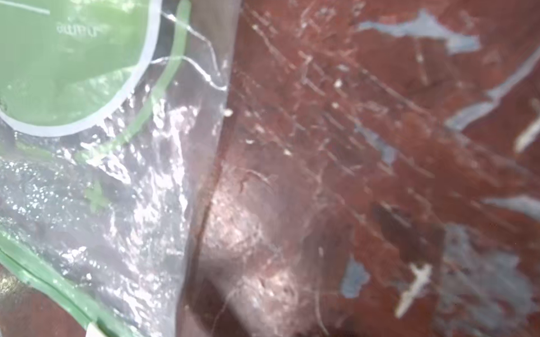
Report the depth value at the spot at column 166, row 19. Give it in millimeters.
Approximately 99 millimeters
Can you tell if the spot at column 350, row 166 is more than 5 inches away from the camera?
No
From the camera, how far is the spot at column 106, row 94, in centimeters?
Approximately 11 centimeters
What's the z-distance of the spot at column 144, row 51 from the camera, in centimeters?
Approximately 10 centimeters
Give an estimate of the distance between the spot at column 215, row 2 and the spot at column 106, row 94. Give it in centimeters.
Approximately 4 centimeters
